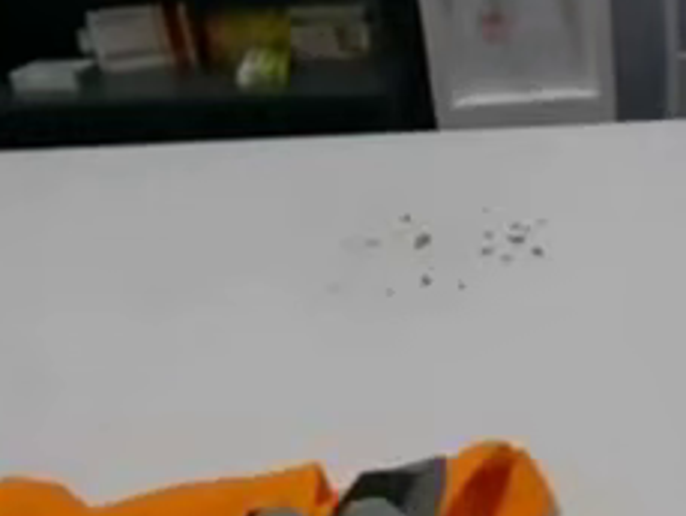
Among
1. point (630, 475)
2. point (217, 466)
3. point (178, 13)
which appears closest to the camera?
point (630, 475)

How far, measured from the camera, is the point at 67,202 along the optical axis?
2.296ft

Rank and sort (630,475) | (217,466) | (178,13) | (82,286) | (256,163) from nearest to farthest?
1. (630,475)
2. (217,466)
3. (82,286)
4. (256,163)
5. (178,13)

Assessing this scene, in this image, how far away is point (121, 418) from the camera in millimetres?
487

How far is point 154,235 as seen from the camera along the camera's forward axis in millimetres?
640

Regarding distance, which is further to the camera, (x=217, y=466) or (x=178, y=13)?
(x=178, y=13)

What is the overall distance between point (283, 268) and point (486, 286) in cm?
12.1

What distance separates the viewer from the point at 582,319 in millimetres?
476

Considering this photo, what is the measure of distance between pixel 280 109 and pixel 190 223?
125.9cm

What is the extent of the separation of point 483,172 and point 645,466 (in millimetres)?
287

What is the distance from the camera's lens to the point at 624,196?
57.1 cm

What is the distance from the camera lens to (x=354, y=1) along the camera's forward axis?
1.85m

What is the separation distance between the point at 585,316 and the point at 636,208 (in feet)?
0.35

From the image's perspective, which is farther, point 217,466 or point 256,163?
point 256,163

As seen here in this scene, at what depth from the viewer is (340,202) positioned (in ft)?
2.07

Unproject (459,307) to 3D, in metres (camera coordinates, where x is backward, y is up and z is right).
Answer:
(-0.507, -0.025, 0.061)

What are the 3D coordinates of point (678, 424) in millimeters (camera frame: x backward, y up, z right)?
(-398, -71, 141)

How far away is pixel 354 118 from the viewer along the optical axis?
1.86 meters

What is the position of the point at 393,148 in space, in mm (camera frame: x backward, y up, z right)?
(-687, 75, 37)

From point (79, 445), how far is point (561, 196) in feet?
0.96

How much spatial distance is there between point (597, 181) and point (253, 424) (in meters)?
0.26

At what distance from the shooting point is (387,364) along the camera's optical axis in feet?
1.57
